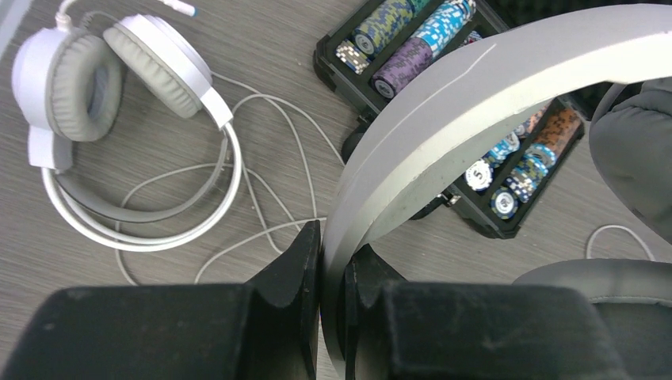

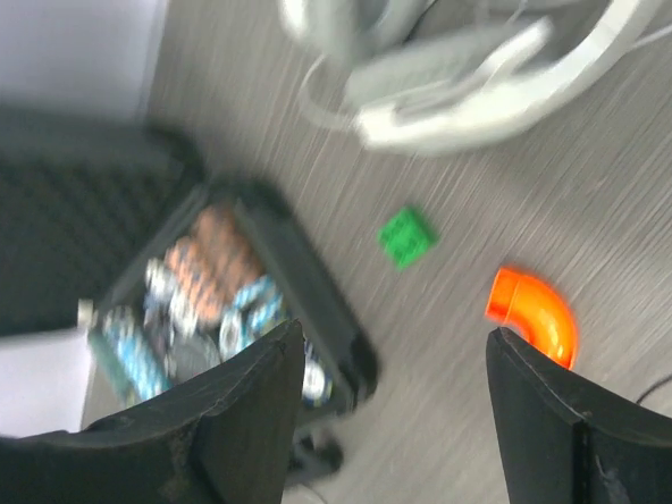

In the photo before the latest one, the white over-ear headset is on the left.
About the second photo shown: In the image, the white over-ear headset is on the right.
